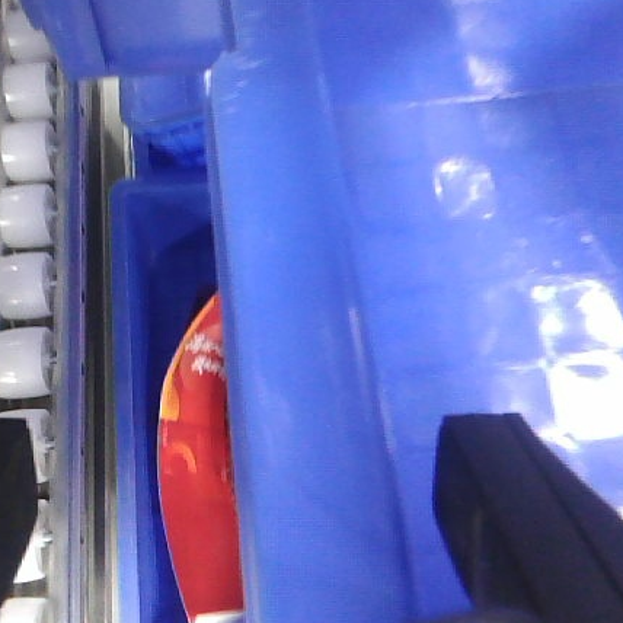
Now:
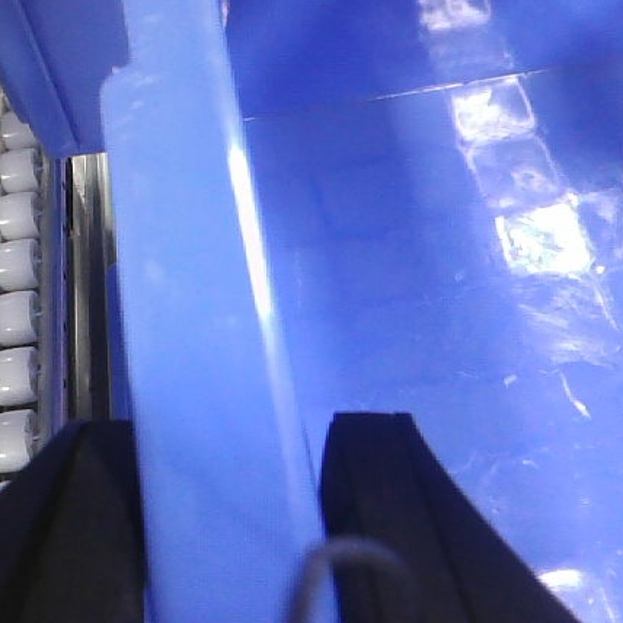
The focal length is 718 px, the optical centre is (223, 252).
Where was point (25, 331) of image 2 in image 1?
[33, 298]
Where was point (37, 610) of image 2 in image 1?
on the gripper
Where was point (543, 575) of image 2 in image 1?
out of view
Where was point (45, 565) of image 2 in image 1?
on the gripper
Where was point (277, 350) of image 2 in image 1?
moved
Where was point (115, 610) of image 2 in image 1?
on the gripper
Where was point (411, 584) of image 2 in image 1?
on the gripper
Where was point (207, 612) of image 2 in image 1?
out of view
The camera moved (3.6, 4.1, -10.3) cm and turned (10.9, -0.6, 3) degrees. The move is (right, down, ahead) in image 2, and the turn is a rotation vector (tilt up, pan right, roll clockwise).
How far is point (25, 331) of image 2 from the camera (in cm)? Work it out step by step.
In image 1: (33, 298)
Lens distortion: small
Corrected for the turn = (33, 298) rotated by (-10.9, 0.6, -3) degrees = (41, 448)
Parallax in y = 448 - 331 = 117 px
Pixels from centre = 448 - 252 = 196 px
Depth = (focal length * move down - pixels from centre * move ahead) / parallax = (718 * 4.1 - 196 * (-10.3)) / 117 = (2943.8 - (-2018.8)) / 117 = 4962.6 / 117 = 42.4 cm
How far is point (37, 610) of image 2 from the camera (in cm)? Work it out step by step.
In image 1: it moves with the camera, so can't triangulate
Depth by eye: about 7.3 cm
